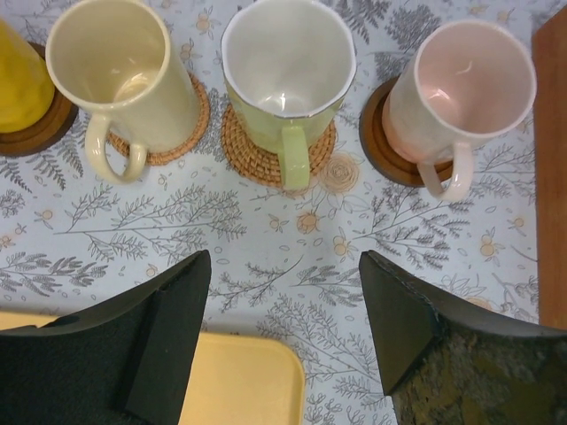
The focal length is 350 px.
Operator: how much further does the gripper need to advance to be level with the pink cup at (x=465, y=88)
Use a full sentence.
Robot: The approach-axis offset between the TCP and the pink cup at (x=465, y=88) is 195 millimetres.
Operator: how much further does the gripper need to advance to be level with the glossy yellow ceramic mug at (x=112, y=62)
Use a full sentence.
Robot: The approach-axis offset between the TCP and the glossy yellow ceramic mug at (x=112, y=62) is 193 millimetres.
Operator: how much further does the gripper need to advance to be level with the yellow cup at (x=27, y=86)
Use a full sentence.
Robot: The approach-axis offset between the TCP and the yellow cup at (x=27, y=86) is 176 millimetres.
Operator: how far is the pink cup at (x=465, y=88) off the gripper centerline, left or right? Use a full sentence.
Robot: Relative to the jaws, the side-to-side position of the pink cup at (x=465, y=88) is 155 millimetres to the right.
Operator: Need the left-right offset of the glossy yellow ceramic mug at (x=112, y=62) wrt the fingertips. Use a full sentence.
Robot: To be in line with the glossy yellow ceramic mug at (x=112, y=62), the fingertips should slide 141 millimetres to the left.
